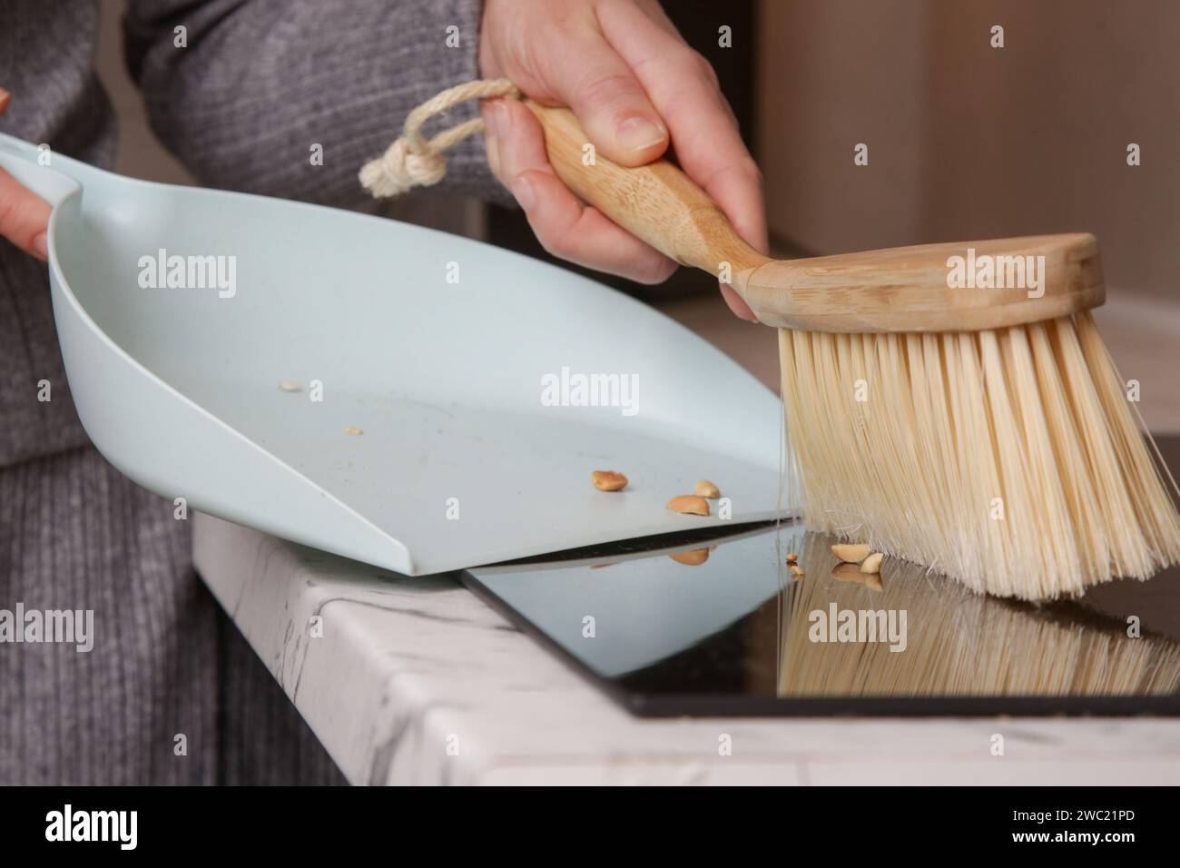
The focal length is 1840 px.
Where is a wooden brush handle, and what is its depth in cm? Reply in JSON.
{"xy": [841, 275], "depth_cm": 68.1}
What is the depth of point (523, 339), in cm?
87.0
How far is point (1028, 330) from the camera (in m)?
0.67
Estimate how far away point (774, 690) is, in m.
0.59
